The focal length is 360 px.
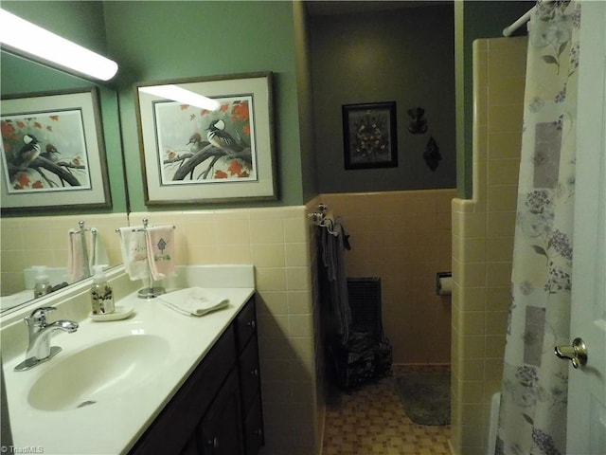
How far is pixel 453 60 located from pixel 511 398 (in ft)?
6.68

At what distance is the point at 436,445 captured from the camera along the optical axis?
73.2 inches

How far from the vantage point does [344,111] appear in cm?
248

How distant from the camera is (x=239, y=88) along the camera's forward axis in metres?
1.59

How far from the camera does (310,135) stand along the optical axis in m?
2.12

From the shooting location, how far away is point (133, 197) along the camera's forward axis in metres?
1.74

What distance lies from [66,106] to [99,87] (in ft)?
0.68

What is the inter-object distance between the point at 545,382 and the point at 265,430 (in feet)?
4.10

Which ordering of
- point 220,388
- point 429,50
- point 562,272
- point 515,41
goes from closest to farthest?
point 562,272, point 220,388, point 515,41, point 429,50

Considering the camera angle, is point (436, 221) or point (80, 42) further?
point (436, 221)

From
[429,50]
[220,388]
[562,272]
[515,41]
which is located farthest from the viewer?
[429,50]

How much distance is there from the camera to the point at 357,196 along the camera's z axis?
2521 mm

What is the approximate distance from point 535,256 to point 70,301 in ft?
5.53

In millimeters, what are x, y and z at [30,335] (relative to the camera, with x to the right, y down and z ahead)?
(-794, 314, 1049)

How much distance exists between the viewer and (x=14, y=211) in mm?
1170

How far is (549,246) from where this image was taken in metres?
1.09

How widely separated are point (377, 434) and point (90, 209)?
1837mm

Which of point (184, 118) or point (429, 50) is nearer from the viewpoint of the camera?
point (184, 118)

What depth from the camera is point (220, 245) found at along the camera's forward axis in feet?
5.54

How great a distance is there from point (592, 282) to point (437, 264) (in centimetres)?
169

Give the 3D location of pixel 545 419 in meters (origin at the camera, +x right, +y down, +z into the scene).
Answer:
(0.76, 0.60, 1.13)

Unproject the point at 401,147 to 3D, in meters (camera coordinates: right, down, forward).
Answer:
(0.68, -0.55, 2.48)
